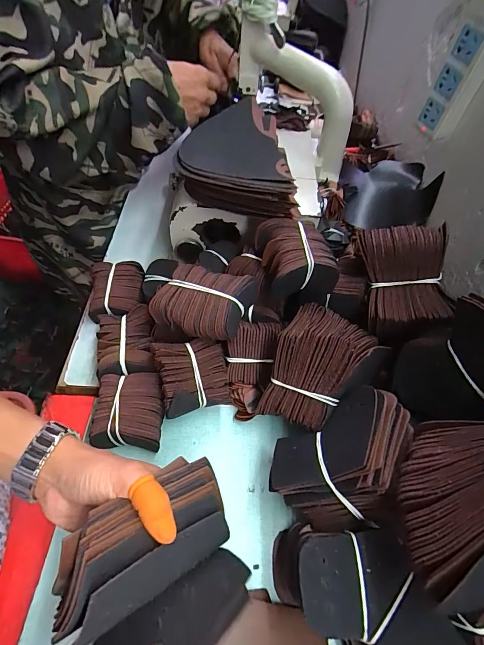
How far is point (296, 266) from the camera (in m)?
0.40
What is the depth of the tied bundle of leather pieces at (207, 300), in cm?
41.8
